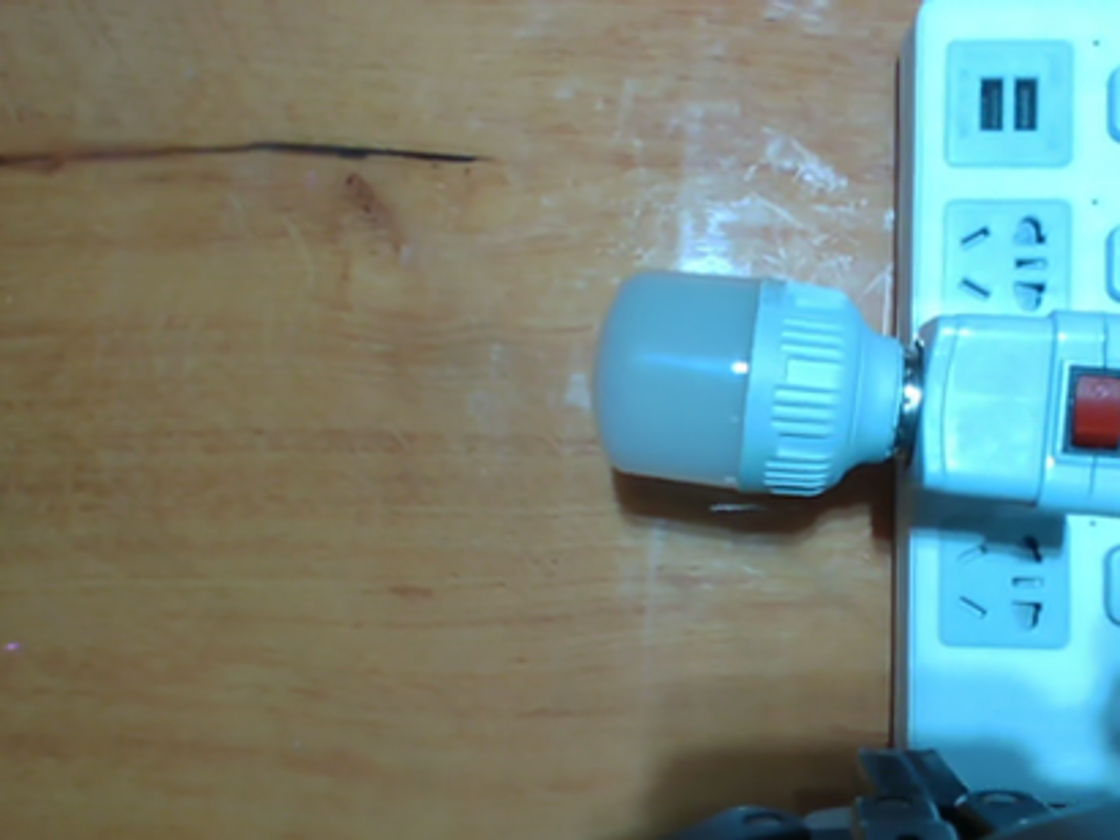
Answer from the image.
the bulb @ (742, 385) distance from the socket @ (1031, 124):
122 millimetres
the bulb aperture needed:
47 millimetres
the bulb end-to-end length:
73 millimetres
